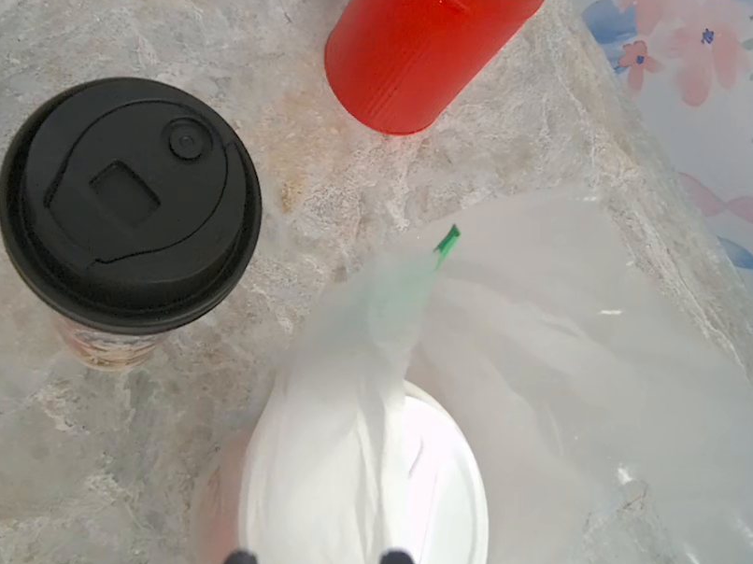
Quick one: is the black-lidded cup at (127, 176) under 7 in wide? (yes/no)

yes

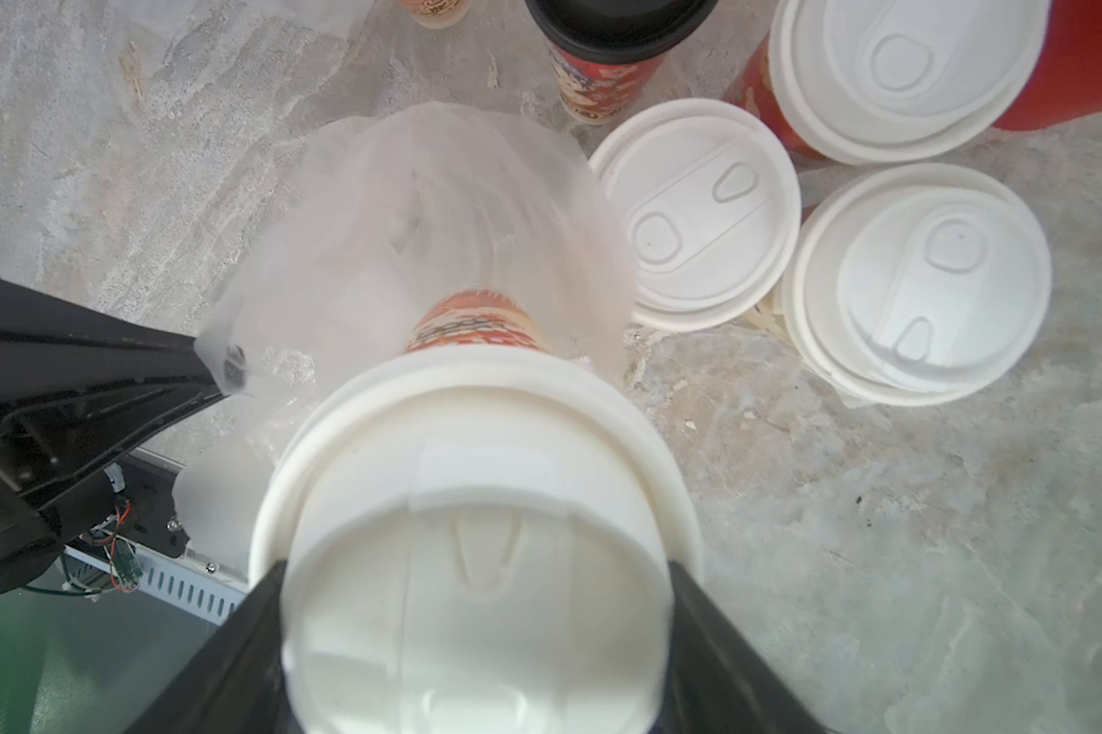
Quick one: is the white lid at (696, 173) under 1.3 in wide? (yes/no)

no

